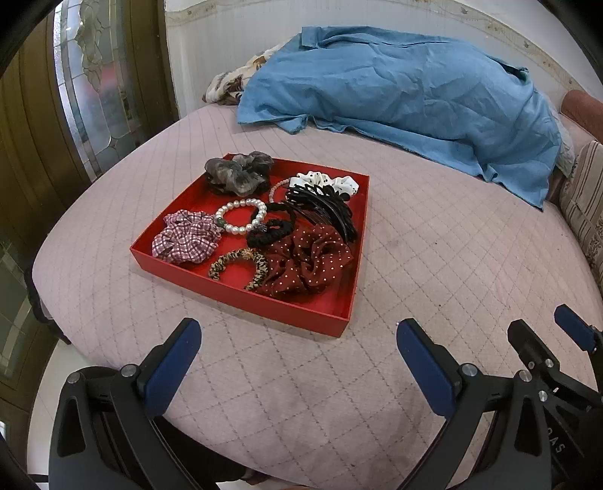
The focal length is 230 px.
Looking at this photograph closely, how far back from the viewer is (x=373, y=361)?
0.580ft

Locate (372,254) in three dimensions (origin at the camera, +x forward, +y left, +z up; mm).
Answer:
(263, -85, -2)

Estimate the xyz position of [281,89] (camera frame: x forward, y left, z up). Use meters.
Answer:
(0.517, 0.049, 0.443)

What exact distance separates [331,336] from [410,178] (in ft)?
1.123

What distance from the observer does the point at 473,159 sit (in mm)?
456

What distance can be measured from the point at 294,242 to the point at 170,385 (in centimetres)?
17.0

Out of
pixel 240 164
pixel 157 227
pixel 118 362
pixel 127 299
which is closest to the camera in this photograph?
pixel 118 362

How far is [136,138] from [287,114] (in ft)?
2.531

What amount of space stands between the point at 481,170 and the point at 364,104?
13.63 inches

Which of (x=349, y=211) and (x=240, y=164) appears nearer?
(x=349, y=211)

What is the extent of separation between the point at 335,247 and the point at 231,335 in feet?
0.413

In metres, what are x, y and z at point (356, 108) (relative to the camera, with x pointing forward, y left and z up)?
(0.491, -0.144, 0.364)

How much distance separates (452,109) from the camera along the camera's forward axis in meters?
0.399

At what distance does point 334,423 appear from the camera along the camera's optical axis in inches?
5.70

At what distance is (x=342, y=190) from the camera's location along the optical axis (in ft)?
0.933

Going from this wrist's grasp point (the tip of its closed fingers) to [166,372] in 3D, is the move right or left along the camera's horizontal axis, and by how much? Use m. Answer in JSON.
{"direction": "left", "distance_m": 0.051}

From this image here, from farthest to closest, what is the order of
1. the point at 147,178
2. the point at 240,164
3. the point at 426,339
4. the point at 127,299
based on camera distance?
1. the point at 147,178
2. the point at 240,164
3. the point at 127,299
4. the point at 426,339

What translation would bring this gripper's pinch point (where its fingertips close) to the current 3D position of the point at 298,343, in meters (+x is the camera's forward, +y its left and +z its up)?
(0.058, 0.001, -0.043)

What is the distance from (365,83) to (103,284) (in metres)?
0.668

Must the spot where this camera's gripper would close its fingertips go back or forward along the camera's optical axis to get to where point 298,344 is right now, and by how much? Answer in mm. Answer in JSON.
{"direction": "forward", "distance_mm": 57}

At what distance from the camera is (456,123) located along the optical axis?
0.415 metres

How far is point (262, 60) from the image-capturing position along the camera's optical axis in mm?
593

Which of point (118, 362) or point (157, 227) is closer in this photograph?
point (118, 362)

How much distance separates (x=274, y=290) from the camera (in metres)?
0.189

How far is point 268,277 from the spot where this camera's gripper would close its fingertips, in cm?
7.8

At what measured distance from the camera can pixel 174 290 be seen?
0.217 metres

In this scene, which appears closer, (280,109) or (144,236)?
(144,236)
